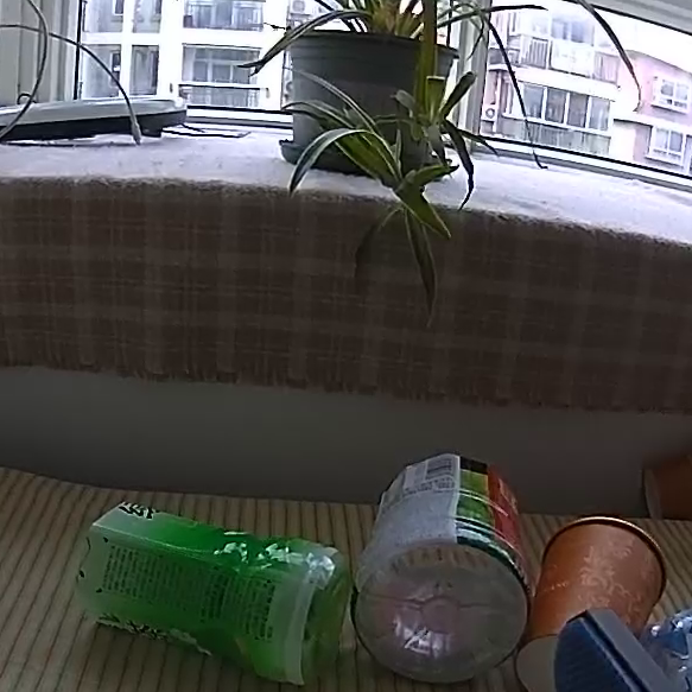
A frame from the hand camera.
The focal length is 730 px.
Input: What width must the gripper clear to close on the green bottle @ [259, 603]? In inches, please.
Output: ~2.2 inches
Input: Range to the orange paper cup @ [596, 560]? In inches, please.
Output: ~12.6 inches
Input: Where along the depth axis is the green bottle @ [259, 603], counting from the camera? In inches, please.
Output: ~11.7 inches
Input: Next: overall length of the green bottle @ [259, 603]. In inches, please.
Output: ~4.8 inches
